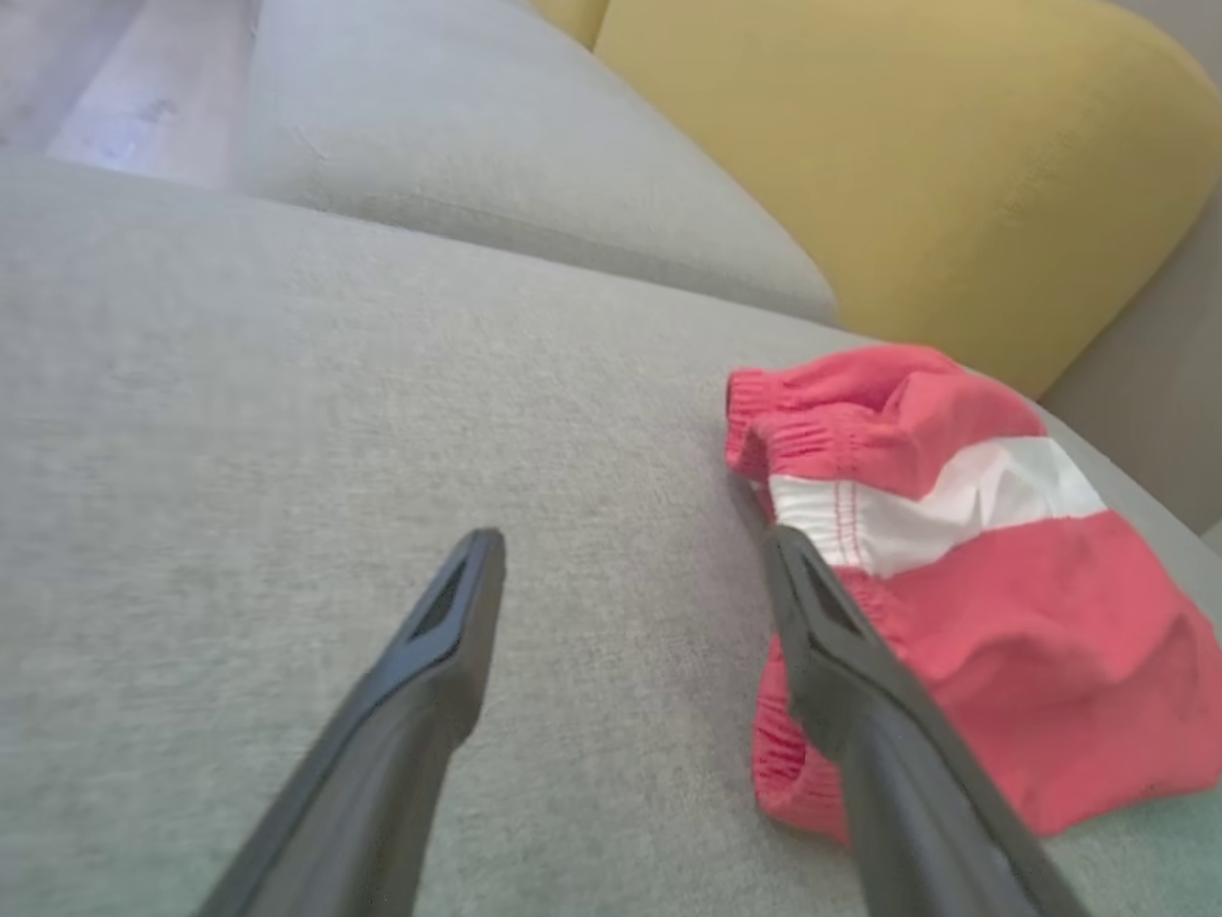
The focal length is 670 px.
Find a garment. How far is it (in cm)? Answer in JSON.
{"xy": [1021, 600], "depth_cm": 18.7}
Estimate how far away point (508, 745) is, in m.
0.140
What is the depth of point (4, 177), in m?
0.210
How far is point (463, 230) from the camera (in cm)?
49.6
